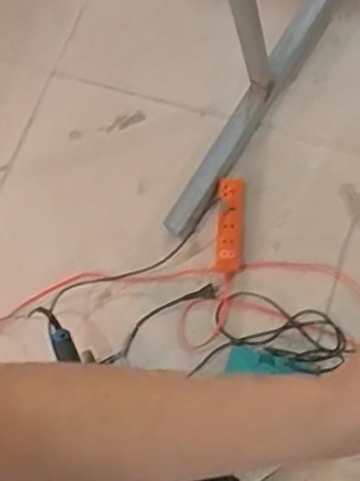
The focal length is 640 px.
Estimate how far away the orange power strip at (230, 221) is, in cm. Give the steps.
Opposite edges: (231, 178), (227, 277)
Real size ≈ 21.8 cm
Size in pixels = sqrt((231 - 227)^2 + (277 - 178)^2) = 99 px
Distance = focal length * real size / size in pixels = 640 * 21.8 / 99 = 140.9 cm
